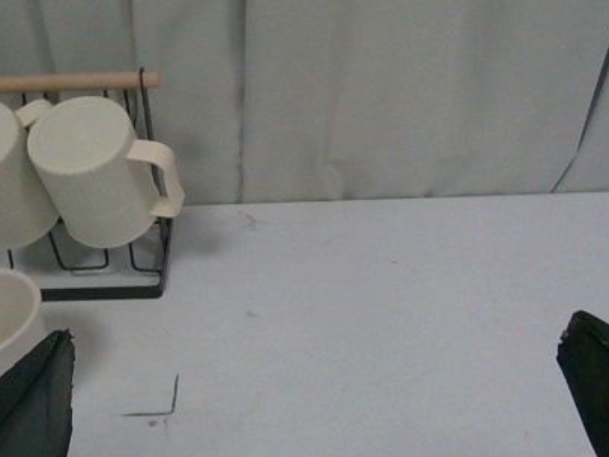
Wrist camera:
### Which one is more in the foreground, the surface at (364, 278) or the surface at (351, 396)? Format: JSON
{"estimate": "surface at (351, 396)"}

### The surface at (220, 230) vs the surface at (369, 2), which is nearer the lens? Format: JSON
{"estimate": "surface at (369, 2)"}

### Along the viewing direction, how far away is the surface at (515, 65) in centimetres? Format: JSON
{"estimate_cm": 56.0}

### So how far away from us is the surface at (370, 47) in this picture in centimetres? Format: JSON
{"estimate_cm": 53.4}

